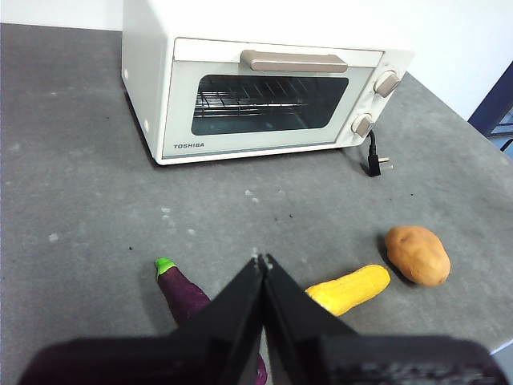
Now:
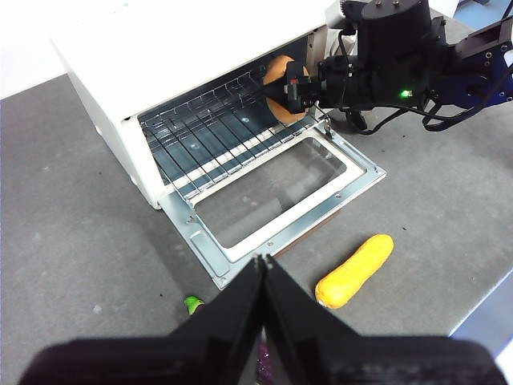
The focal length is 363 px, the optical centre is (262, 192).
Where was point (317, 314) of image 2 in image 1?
on the gripper
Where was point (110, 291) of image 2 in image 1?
[74, 225]
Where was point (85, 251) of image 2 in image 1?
[62, 178]
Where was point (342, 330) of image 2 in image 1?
on the gripper
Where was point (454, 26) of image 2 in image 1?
[468, 129]
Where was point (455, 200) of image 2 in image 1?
[452, 265]
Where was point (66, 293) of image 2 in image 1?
[24, 211]
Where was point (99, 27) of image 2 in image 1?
out of view
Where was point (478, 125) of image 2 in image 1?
[480, 210]
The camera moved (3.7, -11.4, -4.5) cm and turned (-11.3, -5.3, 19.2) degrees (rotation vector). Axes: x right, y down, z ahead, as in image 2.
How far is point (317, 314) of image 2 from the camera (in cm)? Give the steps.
Match in image 1: it moves with the camera, so can't triangulate
Depth by eye ≈ 8.6 cm
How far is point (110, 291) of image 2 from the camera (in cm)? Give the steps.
Match in image 1: (74, 225)
Lens distortion: small
Without the rotation = (74, 225) rotated by (11.3, 5.3, -19.2) degrees = (125, 206)
Parallax in y = 206 - 291 = -85 px
Pixels from centre = 206 - 192 = 14 px
Depth = (focal length · move down - pixels from centre · move ahead) / parallax = (363 · (-11.4) - 14 · (-4.5)) / (-85) = (-4138.2 - (-63)) / (-85) = -4075.2 / (-85) = 47.9 cm
